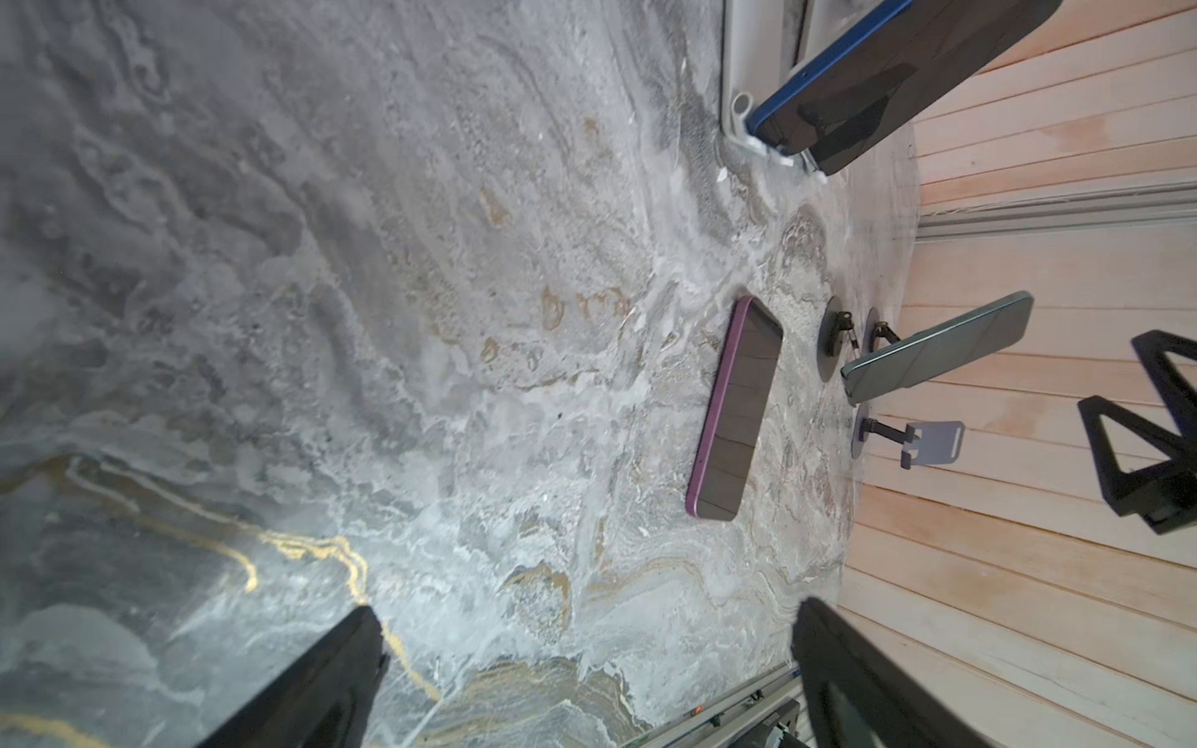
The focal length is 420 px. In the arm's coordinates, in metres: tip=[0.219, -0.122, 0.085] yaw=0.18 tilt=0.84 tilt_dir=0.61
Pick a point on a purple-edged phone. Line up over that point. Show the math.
Purple-edged phone: at (737, 409)
Going straight down, the gripper lands at: (423, 516)
Gap right in the picture: about 0.220 m
Gap up in the picture: about 0.005 m
Picture right, in the arm's axes = (cos(yaw), sin(yaw)) = (cos(0.18), sin(0.18)) = (0.984, 0.179)
Picture up, in the arm's axes = (-sin(yaw), cos(yaw)) = (-0.179, 0.984)
Move = gap right * picture right + gap up * picture up = 0.220 * (0.984, 0.179) + 0.005 * (-0.179, 0.984) = (0.216, 0.044) m
Goal = tip + move = (0.219, -0.122) + (0.216, 0.044) = (0.435, -0.078) m
Length of the move = sqrt(0.216^2 + 0.044^2) = 0.220 m
Lined up already (within 0.02 m)? 0.220 >= 0.02, so no
